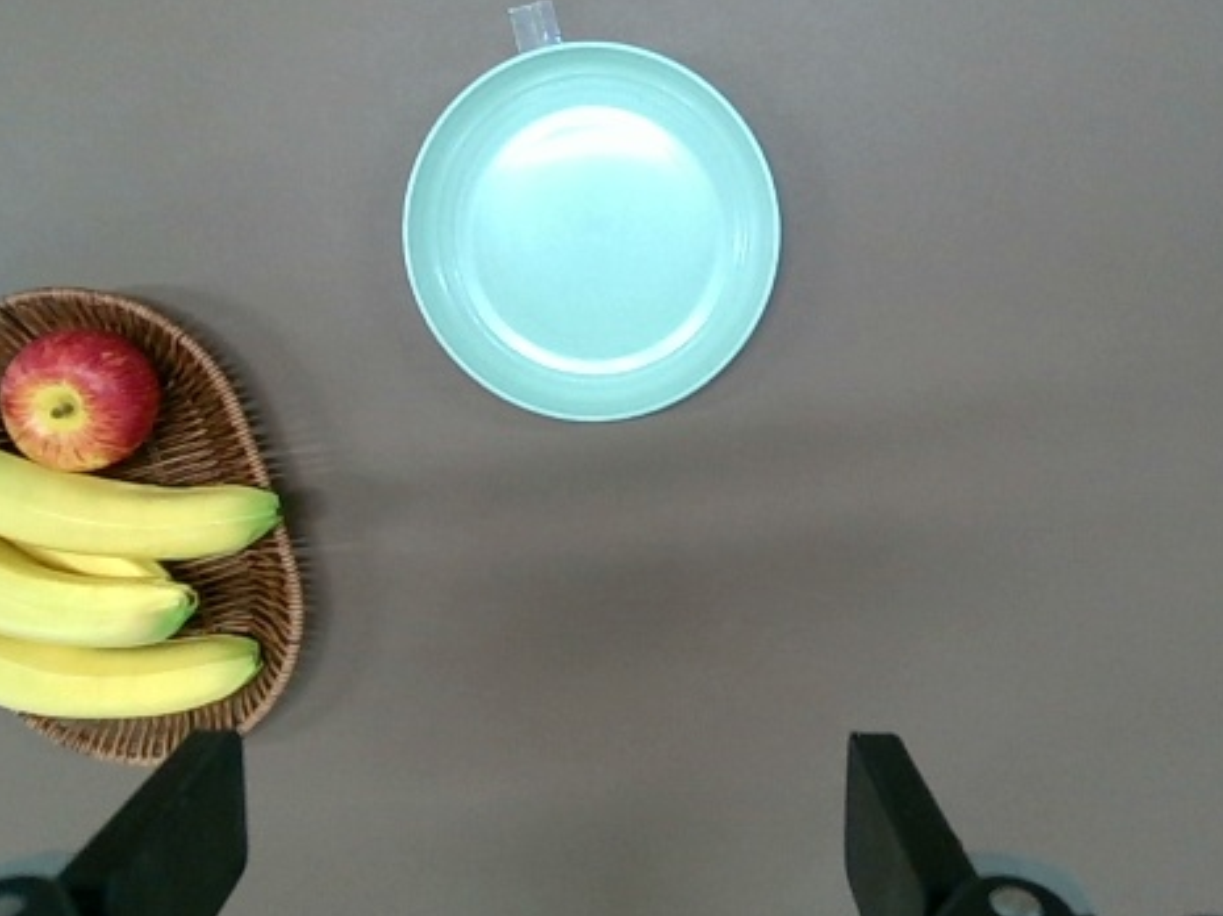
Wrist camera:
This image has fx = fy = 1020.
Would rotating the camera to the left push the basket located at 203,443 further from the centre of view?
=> No.
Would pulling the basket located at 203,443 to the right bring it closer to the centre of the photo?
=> Yes.
